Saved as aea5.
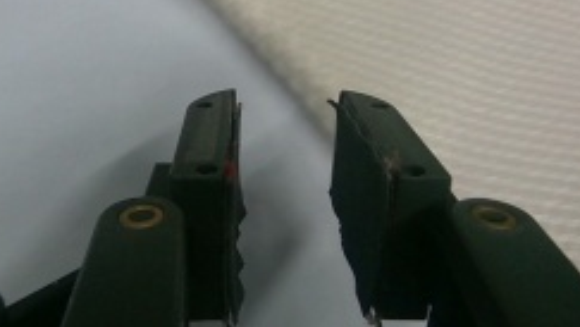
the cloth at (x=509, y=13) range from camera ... 15.8 cm
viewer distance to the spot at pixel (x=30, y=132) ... 11.8 cm
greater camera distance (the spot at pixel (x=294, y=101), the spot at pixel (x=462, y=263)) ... the spot at pixel (x=294, y=101)
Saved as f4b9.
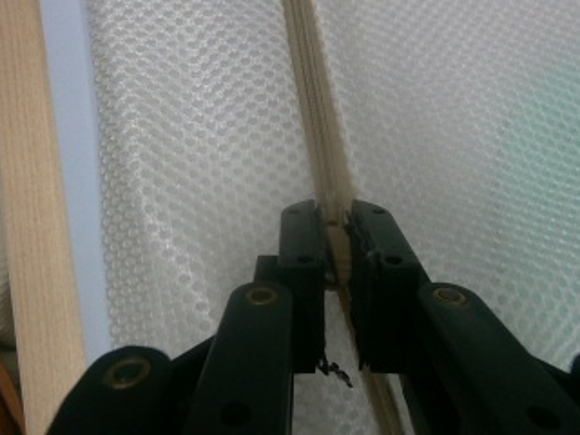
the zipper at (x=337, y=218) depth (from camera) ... 11.2 cm
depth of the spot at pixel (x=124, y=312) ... 12.3 cm
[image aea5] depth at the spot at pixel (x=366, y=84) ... 13.7 cm
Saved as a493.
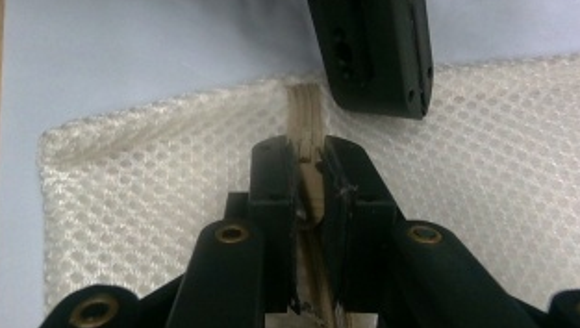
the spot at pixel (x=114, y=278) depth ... 9.5 cm
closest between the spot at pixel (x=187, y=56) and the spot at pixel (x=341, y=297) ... the spot at pixel (x=341, y=297)
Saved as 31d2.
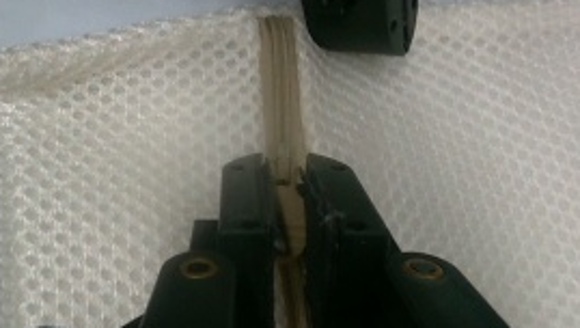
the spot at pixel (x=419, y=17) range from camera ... 14.2 cm
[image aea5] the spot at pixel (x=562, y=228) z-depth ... 13.4 cm
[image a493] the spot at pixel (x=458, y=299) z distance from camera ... 5.6 cm
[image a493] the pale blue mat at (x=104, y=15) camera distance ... 13.0 cm
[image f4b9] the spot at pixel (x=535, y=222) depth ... 13.7 cm
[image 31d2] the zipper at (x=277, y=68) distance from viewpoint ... 12.9 cm
